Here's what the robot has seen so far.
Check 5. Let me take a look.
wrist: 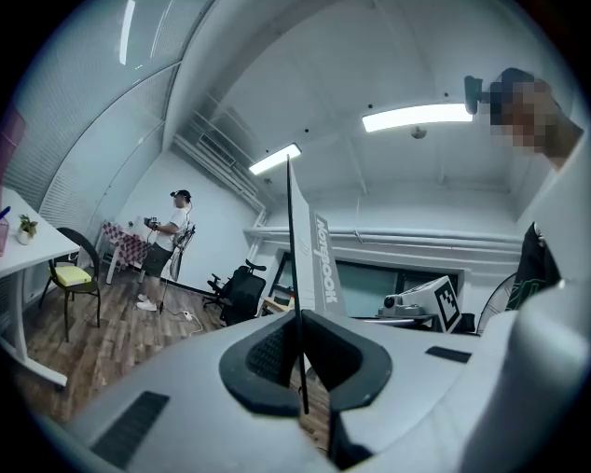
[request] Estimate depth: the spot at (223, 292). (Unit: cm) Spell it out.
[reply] Two hundred forty-two centimetres
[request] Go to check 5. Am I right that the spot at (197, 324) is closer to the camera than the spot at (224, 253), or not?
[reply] Yes
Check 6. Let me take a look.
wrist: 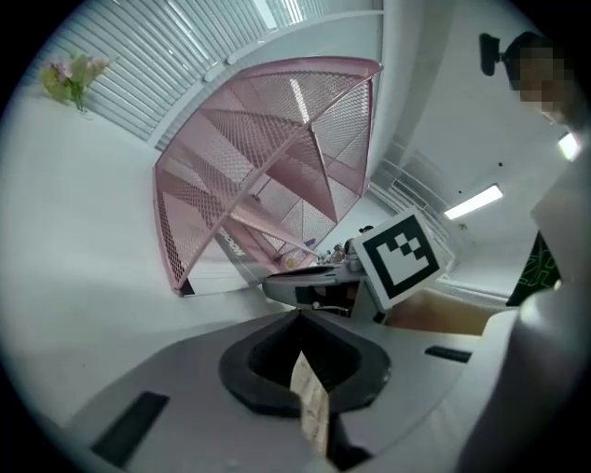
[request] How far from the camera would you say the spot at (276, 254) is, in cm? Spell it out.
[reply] Thirty-three centimetres
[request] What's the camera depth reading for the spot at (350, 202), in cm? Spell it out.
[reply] Twenty-eight centimetres
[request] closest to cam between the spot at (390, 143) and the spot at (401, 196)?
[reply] The spot at (390, 143)
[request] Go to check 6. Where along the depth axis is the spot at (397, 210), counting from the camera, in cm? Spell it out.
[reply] Two hundred eighty-six centimetres
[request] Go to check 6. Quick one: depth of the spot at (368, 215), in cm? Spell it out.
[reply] Three hundred seventeen centimetres
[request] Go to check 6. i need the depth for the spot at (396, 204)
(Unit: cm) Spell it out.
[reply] Two hundred seventy-six centimetres
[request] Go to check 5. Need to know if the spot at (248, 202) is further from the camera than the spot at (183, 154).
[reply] Yes
